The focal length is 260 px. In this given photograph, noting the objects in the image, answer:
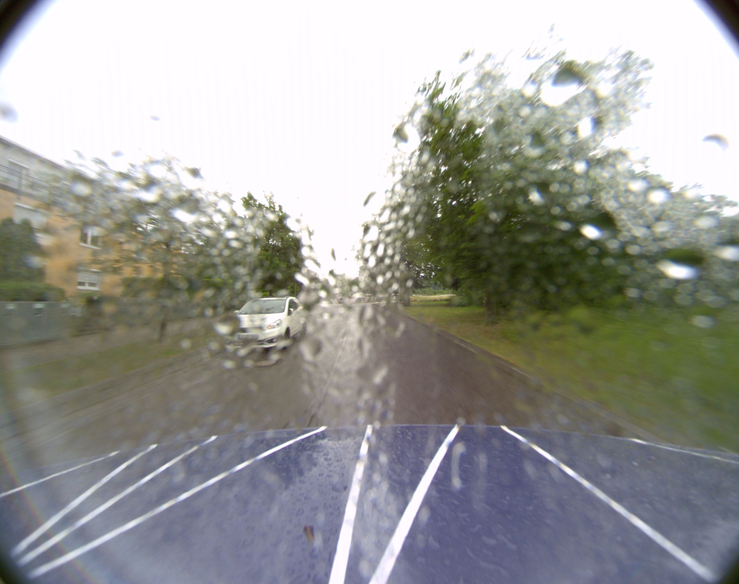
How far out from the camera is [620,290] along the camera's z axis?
30.0ft

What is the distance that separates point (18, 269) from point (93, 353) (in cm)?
443

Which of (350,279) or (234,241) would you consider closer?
(234,241)

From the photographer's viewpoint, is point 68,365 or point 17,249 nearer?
point 68,365

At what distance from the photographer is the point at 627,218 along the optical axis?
18.9 feet

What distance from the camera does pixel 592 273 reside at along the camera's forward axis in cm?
773

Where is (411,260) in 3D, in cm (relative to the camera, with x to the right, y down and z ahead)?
(328, -274, 2091)

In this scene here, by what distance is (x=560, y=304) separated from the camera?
10.5 metres

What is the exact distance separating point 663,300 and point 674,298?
0.28 meters

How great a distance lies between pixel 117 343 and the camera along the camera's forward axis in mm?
8671

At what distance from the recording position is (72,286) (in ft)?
49.3

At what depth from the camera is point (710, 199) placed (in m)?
11.1

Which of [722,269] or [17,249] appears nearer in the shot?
[722,269]

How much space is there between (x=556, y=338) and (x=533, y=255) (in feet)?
6.93

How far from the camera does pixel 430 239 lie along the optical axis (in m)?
11.6

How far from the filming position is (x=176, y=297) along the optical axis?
15.5 meters

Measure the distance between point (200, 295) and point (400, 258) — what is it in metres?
15.5

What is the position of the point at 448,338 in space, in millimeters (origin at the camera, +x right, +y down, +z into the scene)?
(2463, 1376, 8282)

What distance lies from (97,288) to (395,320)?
62.6ft

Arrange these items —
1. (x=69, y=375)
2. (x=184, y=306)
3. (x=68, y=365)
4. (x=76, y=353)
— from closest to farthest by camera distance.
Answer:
(x=69, y=375) → (x=68, y=365) → (x=76, y=353) → (x=184, y=306)

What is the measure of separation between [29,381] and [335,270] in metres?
71.7

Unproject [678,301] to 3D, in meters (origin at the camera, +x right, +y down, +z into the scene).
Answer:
(9.70, 0.21, 8.19)

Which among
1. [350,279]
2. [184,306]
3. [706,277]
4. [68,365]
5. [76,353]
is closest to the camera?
[68,365]
